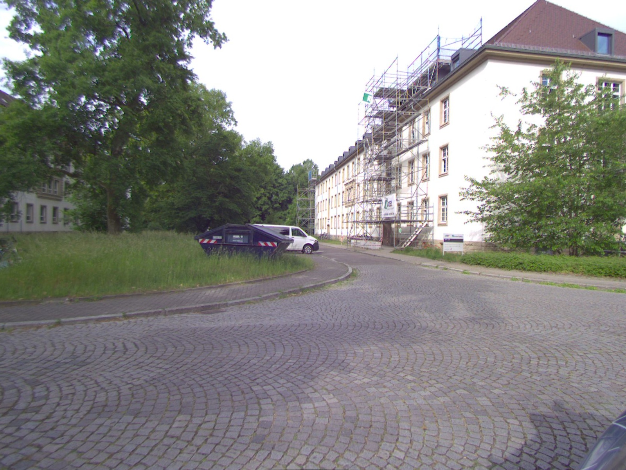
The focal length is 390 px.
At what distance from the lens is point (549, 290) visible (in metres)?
11.1

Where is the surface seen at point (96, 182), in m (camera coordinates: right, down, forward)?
(-15.90, -3.71, 28.52)

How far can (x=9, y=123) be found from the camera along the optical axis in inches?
921

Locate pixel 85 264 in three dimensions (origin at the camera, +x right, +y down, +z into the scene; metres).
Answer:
(-5.67, 0.71, 9.69)

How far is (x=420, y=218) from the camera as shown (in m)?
32.3

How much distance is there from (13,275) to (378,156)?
108 ft

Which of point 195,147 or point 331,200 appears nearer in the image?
point 195,147

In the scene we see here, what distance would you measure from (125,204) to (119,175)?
6.48ft

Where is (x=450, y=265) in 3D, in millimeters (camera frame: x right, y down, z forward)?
(6573, 1406, 18547)

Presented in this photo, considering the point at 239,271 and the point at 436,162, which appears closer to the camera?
the point at 239,271

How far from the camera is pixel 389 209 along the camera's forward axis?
30867 mm

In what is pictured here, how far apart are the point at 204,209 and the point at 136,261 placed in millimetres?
31647

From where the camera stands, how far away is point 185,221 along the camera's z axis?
46104mm

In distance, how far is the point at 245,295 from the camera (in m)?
9.46

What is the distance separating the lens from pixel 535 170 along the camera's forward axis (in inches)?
755

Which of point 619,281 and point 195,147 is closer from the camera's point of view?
point 619,281

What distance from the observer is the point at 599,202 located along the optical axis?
16.5 metres

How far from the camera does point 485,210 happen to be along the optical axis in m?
23.1

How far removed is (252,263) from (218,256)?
1.16m

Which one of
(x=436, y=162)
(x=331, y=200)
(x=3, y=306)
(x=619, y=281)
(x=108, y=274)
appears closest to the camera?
(x=3, y=306)

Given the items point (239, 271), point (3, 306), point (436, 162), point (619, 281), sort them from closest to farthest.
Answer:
point (3, 306)
point (239, 271)
point (619, 281)
point (436, 162)

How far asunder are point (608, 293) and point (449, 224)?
17100 mm

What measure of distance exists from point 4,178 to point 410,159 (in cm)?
2973
